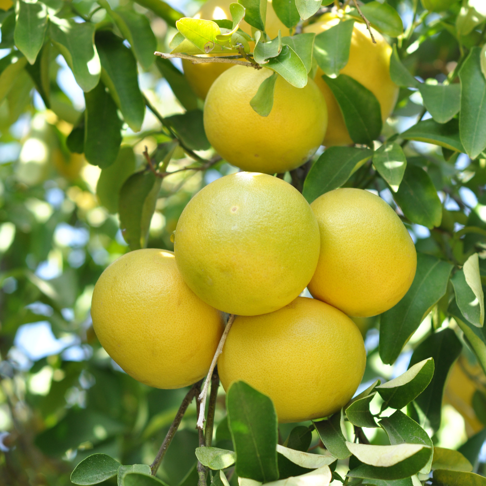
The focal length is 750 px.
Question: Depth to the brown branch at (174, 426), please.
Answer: 25.2 in

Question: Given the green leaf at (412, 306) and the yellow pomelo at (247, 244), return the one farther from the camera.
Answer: the green leaf

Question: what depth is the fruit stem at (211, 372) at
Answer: 22.6 in

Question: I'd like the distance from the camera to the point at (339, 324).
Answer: 24.2 in

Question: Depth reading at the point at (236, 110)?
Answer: 26.0 in

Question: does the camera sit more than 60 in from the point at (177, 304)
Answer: no

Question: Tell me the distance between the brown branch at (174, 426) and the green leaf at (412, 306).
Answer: 9.5 in

